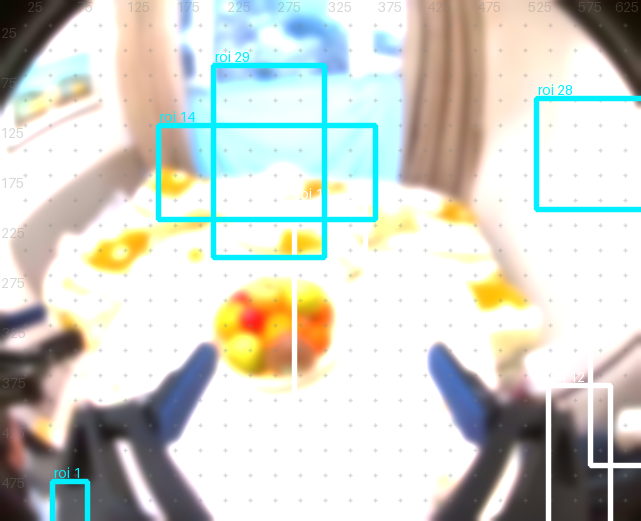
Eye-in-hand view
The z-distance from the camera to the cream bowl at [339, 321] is 33.6 centimetres.
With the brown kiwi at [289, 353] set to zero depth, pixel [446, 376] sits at -17.3 centimetres.
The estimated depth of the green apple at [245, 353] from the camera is 27.7 centimetres.
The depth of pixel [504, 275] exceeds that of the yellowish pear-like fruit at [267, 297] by 51.5 centimetres.
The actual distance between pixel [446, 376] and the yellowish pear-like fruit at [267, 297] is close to 27.8 centimetres.
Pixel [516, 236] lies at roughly 76.1 centimetres from the camera.
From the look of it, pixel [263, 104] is 119.7 centimetres from the camera.
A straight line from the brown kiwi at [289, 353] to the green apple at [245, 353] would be 6.0 centimetres long.
